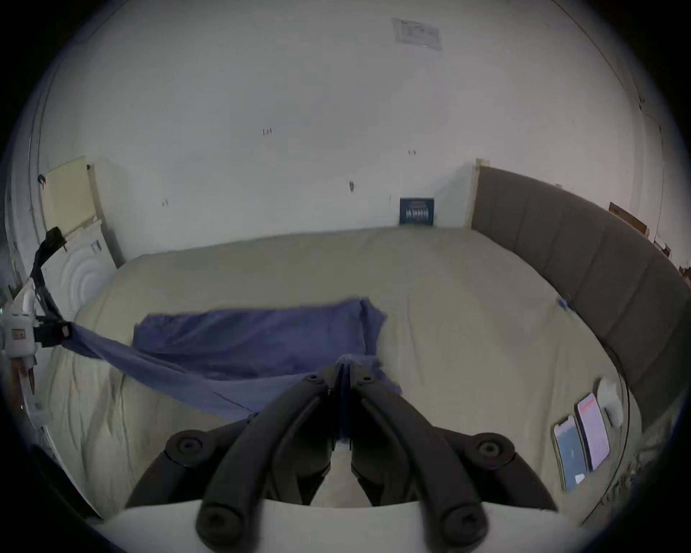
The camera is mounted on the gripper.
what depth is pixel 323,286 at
52.0cm.

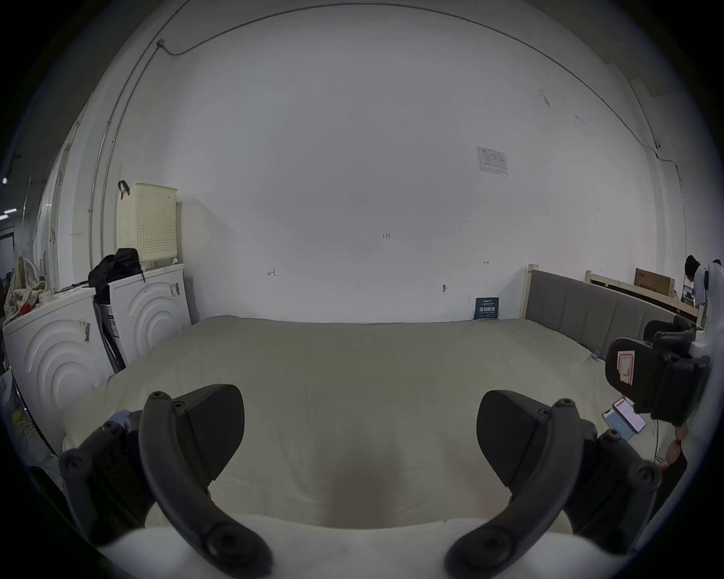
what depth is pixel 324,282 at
114.6cm.

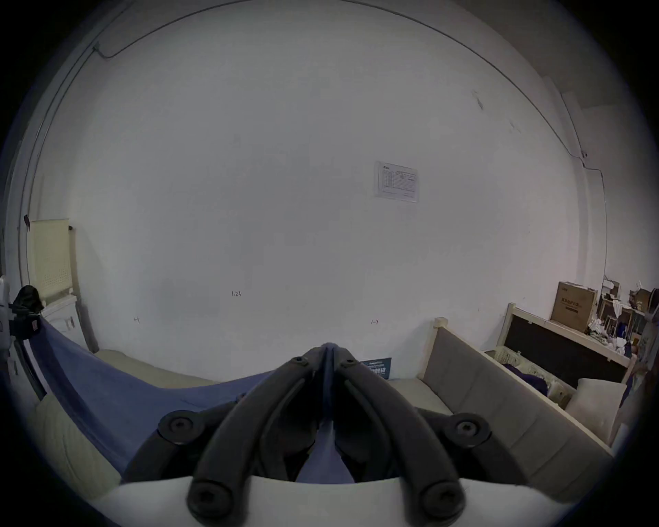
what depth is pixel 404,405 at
5.3cm.

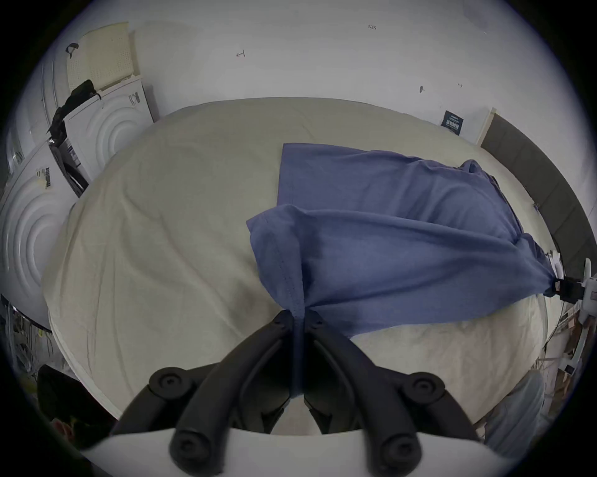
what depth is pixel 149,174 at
27.8cm.

